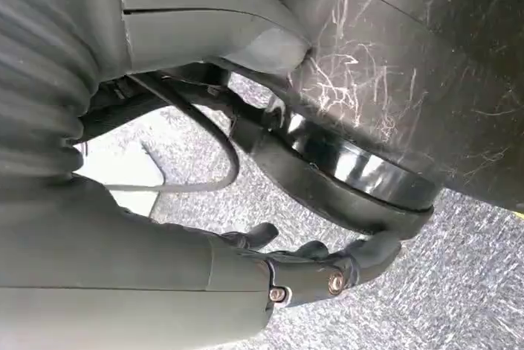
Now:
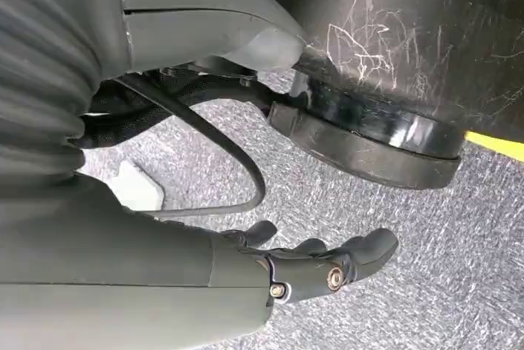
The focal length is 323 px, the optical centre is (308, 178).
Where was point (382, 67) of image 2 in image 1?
[345, 102]
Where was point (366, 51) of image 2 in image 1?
[329, 81]
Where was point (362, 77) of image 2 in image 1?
[322, 109]
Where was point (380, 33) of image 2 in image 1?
[348, 65]
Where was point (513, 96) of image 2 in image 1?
[494, 157]
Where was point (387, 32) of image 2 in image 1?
[355, 65]
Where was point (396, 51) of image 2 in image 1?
[362, 88]
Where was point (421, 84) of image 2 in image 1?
[386, 127]
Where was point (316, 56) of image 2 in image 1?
[280, 75]
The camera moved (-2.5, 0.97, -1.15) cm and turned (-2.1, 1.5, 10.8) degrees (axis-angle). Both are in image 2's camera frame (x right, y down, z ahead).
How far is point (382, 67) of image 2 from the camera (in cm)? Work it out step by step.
Match in image 1: (345, 102)
Lens distortion: small
Corrected for the turn = (345, 102) rotated by (2.1, -1.5, -10.8) degrees = (321, 85)
Disparity in x = 321 - 382 = -61 px
Pixels from centre = 321 - 308 = 13 px
Depth = (focal length * move right - pixels from centre * move ahead) / disparity = (323 * (-2.5) - 13 * (-1.15)) / (-61) = (-807.5 - (-14.95)) / (-61) = -792.55 / (-61) = 13.0 cm
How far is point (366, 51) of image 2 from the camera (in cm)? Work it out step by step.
Match in image 1: (329, 81)
Lens distortion: small
Corrected for the turn = (329, 81) rotated by (2.1, -1.5, -10.8) degrees = (301, 67)
Disparity in x = 301 - 366 = -65 px
Pixels from centre = 301 - 308 = -7 px
Depth = (focal length * move right - pixels from centre * move ahead) / disparity = (323 * (-2.5) - (-7) * (-1.15)) / (-65) = (-807.5 - 8.05) / (-65) = -815.55 / (-65) = 12.5 cm
